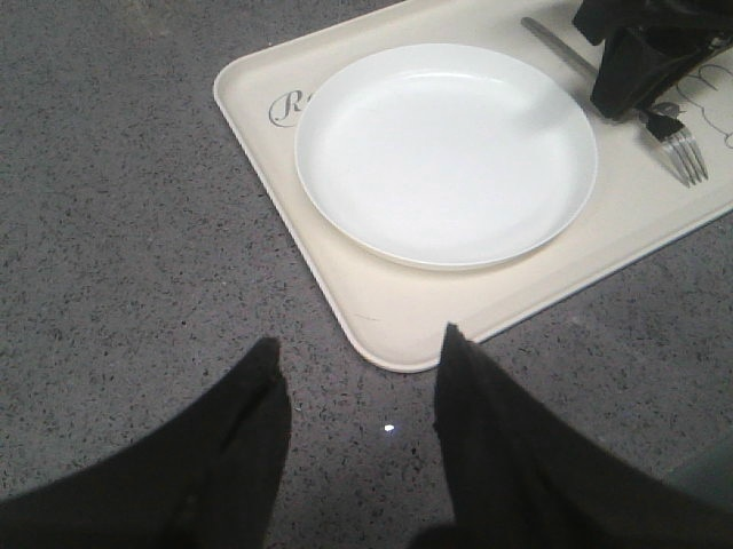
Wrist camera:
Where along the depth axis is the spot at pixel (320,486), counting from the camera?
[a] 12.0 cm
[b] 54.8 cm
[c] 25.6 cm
c
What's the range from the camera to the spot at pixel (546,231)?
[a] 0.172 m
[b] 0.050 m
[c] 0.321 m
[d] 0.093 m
c
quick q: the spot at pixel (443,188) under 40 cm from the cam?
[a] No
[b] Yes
b
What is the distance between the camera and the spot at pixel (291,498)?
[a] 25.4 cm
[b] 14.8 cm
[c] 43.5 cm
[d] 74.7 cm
a
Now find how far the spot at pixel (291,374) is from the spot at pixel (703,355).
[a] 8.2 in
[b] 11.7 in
a
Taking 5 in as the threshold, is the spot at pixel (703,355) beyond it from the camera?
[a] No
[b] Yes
b
